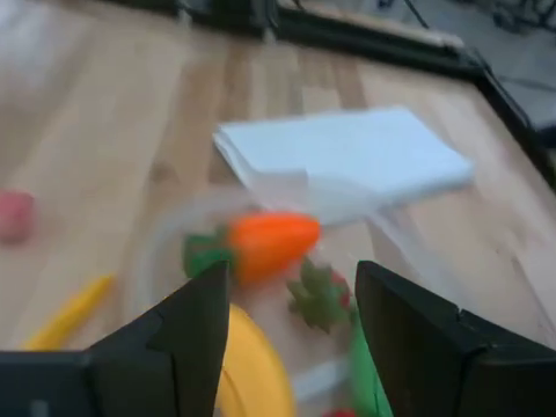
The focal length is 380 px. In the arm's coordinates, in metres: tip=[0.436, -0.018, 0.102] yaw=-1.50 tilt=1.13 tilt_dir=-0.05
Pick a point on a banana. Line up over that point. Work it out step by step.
Banana: pixel (251, 371)
Where the gripper would land: (239, 373)
Error right in the picture ≈ 0.006 m
Error up in the picture ≈ 0.002 m
Picture right, in the arm's axes = (cos(yaw), sin(yaw)) = (cos(-1.50), sin(-1.50)) = (0.071, -0.997)
Picture up, in the arm's axes = (-sin(yaw), cos(yaw)) = (0.997, 0.071)
Move = error right × picture right + error up × picture up = 0.006 × (0.071, -0.997) + 0.002 × (0.997, 0.071) = (0.002, -0.006) m
Target = tip + move = (0.436, -0.018) + (0.002, -0.006) = (0.438, -0.024) m
Length of the move = √(0.002² + (-0.006)²) = 0.006 m
Lined up before the move (within 0.02 m)? 0.006 < 0.02, so yes
